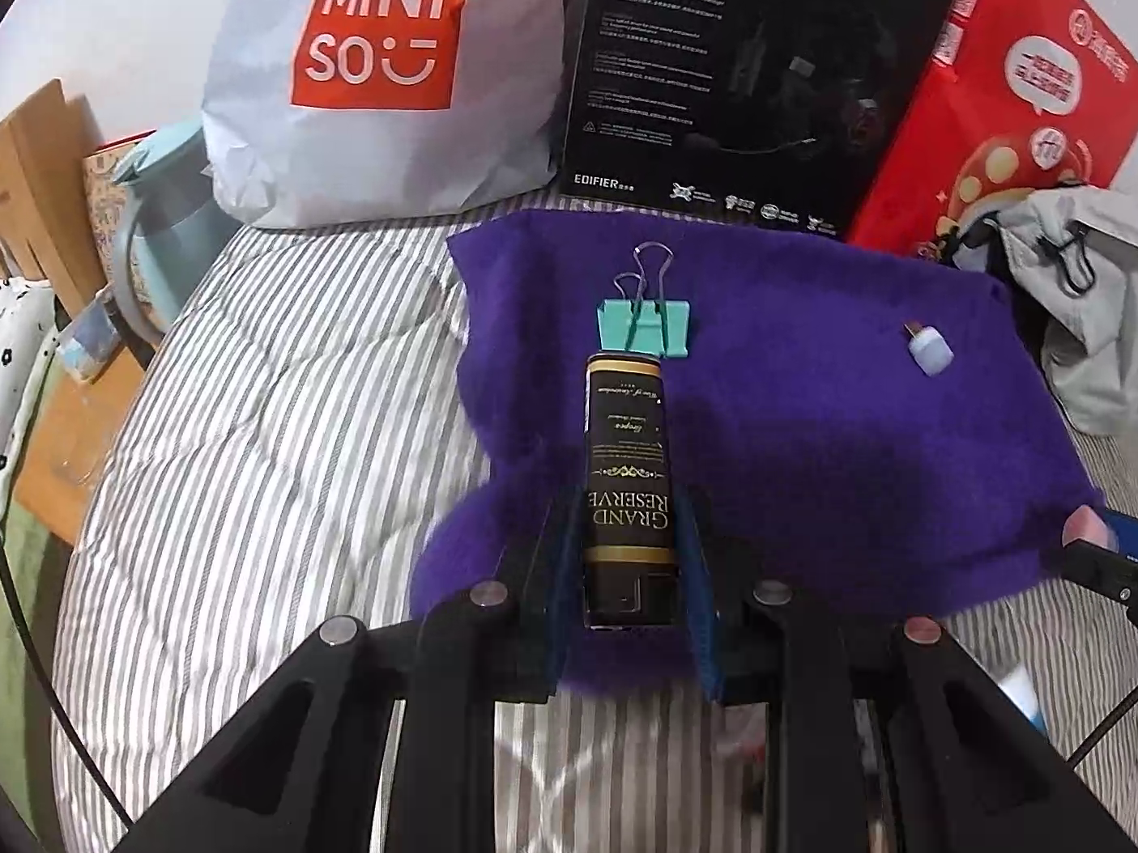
The black box is approximately 2.2 cm in width.
The range from the camera to the clip is 23.2 cm.
The estimated depth of the black box from the camera is 12.0 cm.
The range from the camera to the purple cloth is 23.2 cm.
